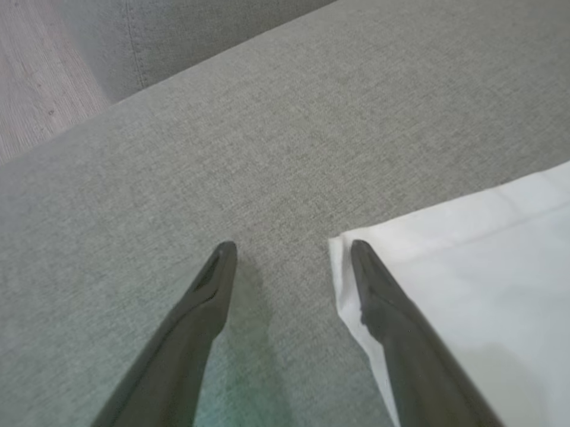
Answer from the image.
**distance from the surface at 95,370 to the surface at 265,252 (m)? Number only.**
0.072

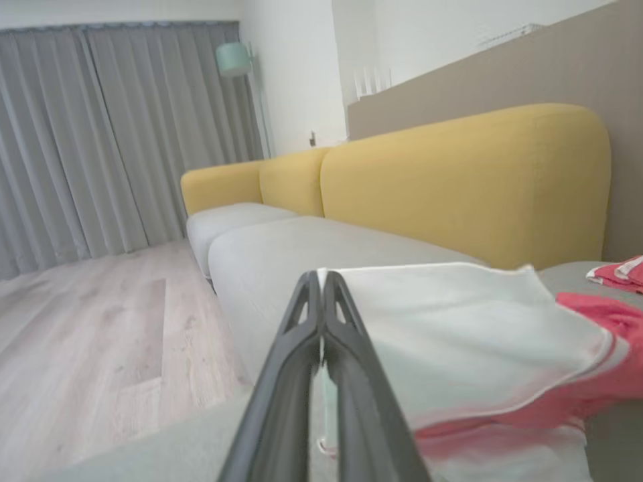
**distance from the surface at 354,184 to the surface at 167,195 (m)? Number only.**
2.533

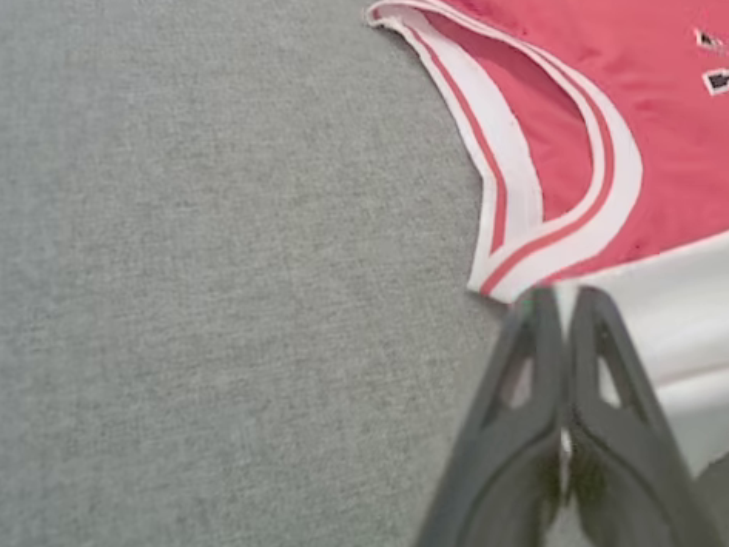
**distance from the surface at 629,367 to the surface at 407,201 (m)? Number only.**
0.161

